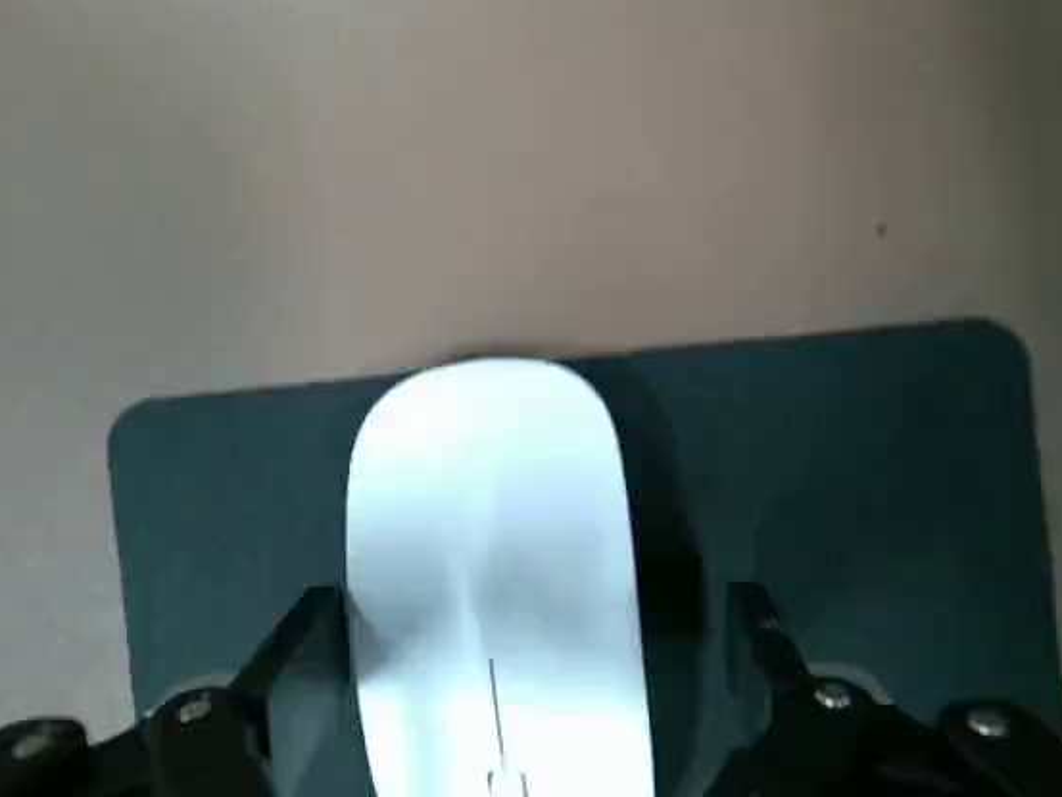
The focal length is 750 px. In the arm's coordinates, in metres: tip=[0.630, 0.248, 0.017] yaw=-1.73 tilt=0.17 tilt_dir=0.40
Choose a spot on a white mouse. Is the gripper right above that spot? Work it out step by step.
White mouse: at (494, 550)
Where the gripper would land: (541, 599)
Error right in the image ~ -0.007 m
Error up in the image ~ 0.014 m
Image right, in the arm's axes = (cos(yaw), sin(yaw)) = (cos(-1.73), sin(-1.73)) = (-0.159, -0.987)
Image up, in the arm's axes = (-sin(yaw), cos(yaw)) = (0.987, -0.159)
Move = error right * image right + error up * image up = -0.007 * (-0.159, -0.987) + 0.014 * (0.987, -0.159) = (0.015, 0.005) m
Goal = tip + move = (0.630, 0.248) + (0.015, 0.005) = (0.645, 0.253) m
Length of the move = sqrt(0.015**2 + 0.005**2) = 0.016 m
Lined up (within 0.02 m)? 0.016 < 0.02, so yes
